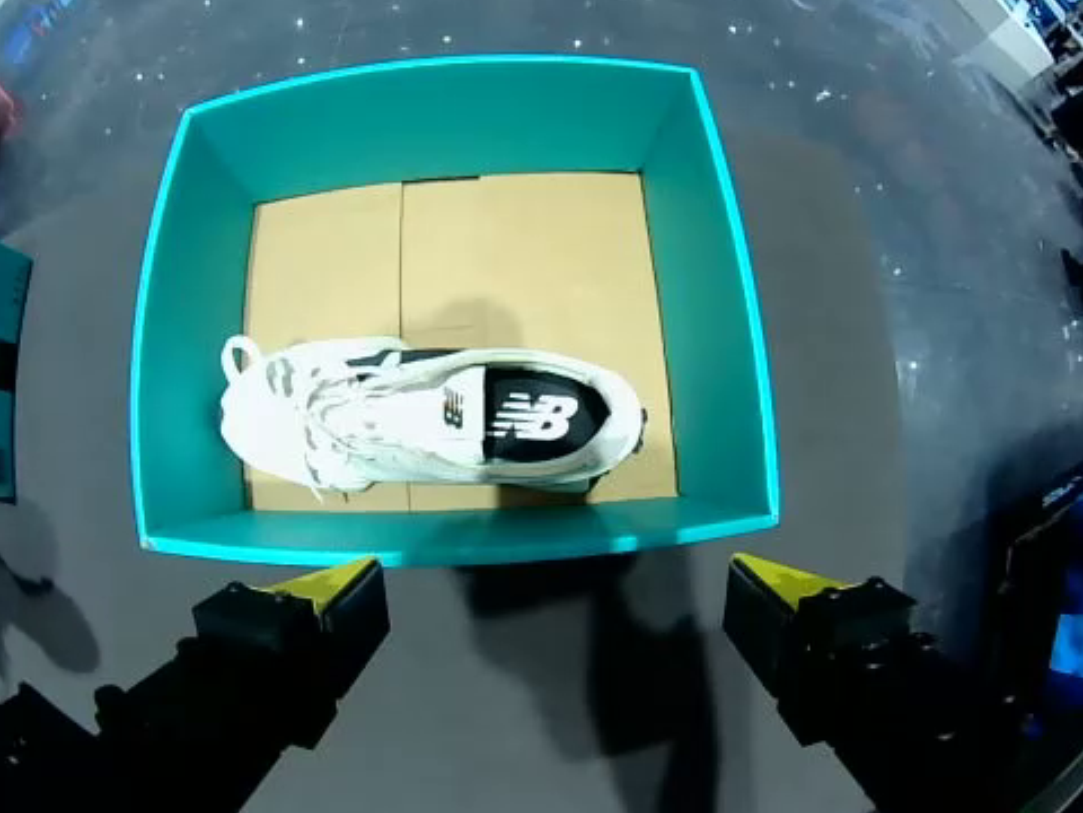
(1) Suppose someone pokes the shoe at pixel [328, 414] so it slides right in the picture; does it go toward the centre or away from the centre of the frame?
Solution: toward the centre
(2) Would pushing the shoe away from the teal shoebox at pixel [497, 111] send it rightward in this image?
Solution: no
